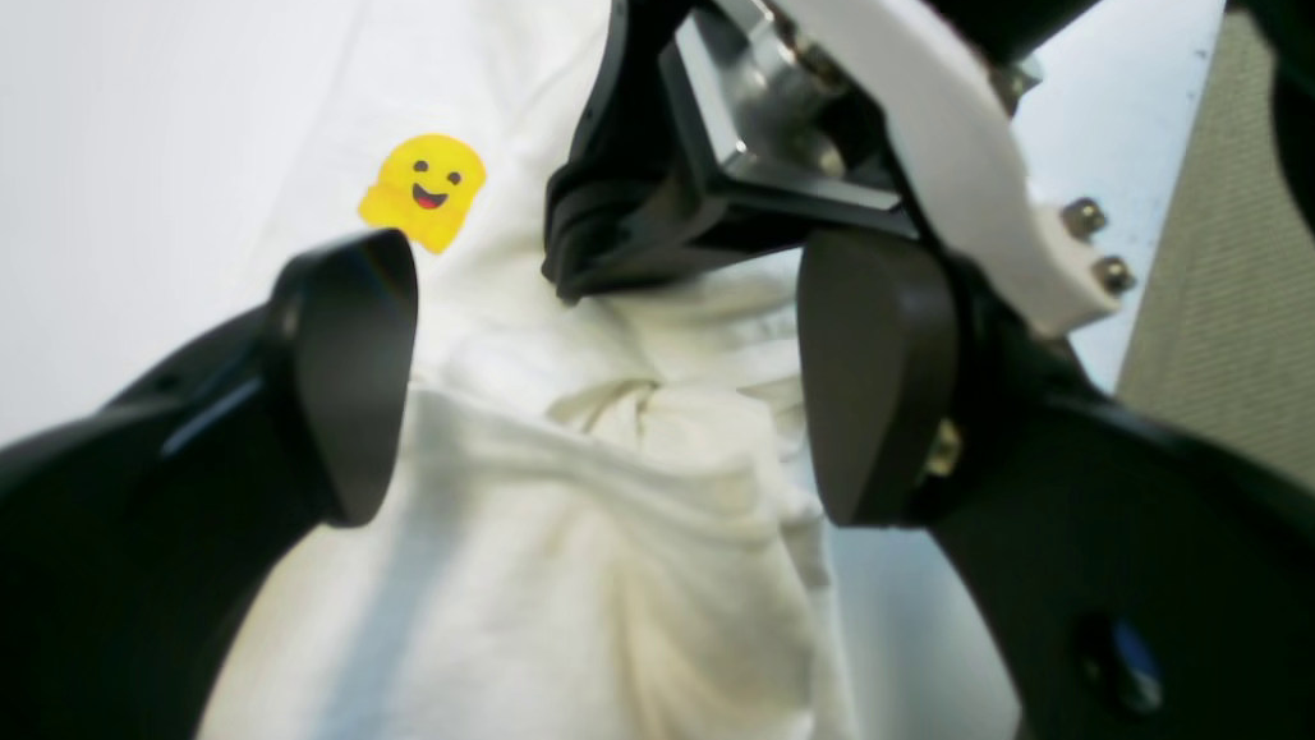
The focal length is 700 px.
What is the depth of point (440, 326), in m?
0.188
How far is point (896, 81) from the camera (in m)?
0.084
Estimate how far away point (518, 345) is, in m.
0.179
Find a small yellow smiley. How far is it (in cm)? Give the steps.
Position in the image: (423, 192)
Endpoints: (382, 166), (468, 210)
Size in pixels = √((468 - 382)² + (210 - 166)²) = 97 px
True size ≈ 2.9 cm
Depth = focal length × true size / size in pixels = 700 × 2.9 / 97 = 20.9 cm
